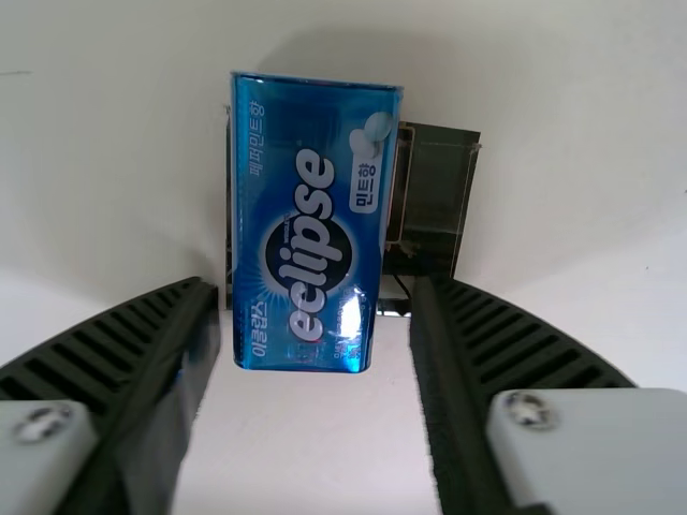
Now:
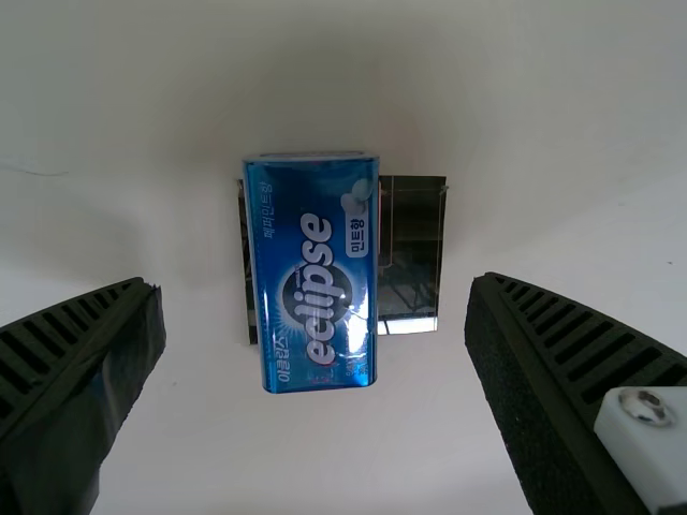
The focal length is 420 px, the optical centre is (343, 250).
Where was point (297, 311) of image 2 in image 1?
[282, 272]
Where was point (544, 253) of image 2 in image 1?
[584, 241]
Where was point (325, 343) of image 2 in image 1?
[312, 316]
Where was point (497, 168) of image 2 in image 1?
[543, 130]
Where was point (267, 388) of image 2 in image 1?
[239, 363]
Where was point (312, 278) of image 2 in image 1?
[305, 233]
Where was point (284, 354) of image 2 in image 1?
[262, 323]
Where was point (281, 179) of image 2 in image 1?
[277, 101]
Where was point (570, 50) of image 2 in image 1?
out of view
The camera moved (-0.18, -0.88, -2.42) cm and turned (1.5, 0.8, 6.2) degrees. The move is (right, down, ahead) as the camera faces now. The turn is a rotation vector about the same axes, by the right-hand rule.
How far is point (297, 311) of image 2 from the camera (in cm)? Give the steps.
In image 1: (282, 272)
Lens distortion: small
With the camera's turn undone = (282, 272) rotated by (-1.5, -0.8, -6.2) degrees = (279, 290)
Disparity in y = 290 - 311 = -21 px
Pixels from centre = 290 - 250 = 40 px
Depth = (focal length × move down - pixels from centre × move ahead) / disparity = (420 × (-0.88) - 40 × (-2.42)) / (-21) = (-369.6 - (-96.8)) / (-21) = -272.8 / (-21) = 13.0 cm
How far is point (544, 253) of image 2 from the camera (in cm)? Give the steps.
In image 1: (584, 241)
Lens distortion: small
With the camera's turn undone = (584, 241) rotated by (-1.5, -0.8, -6.2) degrees = (574, 227)
Disparity in x = 574 - 544 = 30 px
Pixels from centre = 574 - 343 = 231 px
Depth = (focal length × move right - pixels from centre × move ahead) / disparity = (420 × (-0.18) - 231 × (-2.42)) / 30 = (-75.6 - (-559.02)) / 30 = 483.42 / 30 = 16.1 cm
